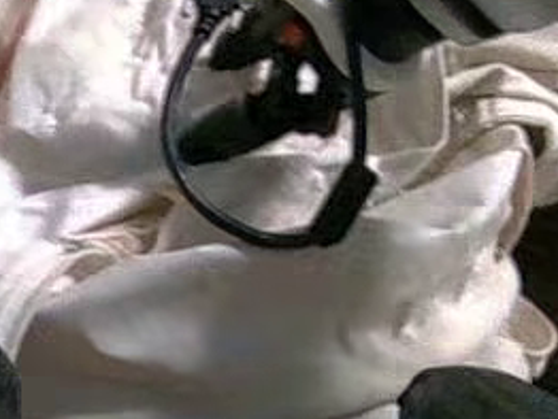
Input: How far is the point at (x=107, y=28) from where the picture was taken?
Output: 49.0 cm.
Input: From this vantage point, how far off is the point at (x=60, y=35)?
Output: 48.0 cm.
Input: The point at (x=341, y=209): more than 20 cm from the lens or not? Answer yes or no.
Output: Yes.
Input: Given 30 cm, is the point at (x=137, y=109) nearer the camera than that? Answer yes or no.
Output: No.
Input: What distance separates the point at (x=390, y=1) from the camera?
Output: 32.2 cm.
